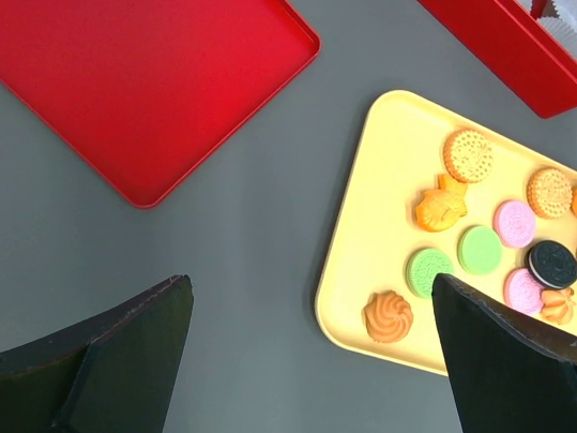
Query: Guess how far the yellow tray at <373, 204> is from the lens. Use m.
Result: 0.348 metres
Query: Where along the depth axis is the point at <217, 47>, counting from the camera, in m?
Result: 0.332 metres
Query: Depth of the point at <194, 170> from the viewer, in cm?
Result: 31.7 centimetres
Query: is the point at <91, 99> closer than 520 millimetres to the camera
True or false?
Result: true
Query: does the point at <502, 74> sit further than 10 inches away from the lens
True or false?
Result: true
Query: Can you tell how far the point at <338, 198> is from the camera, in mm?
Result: 344 millimetres
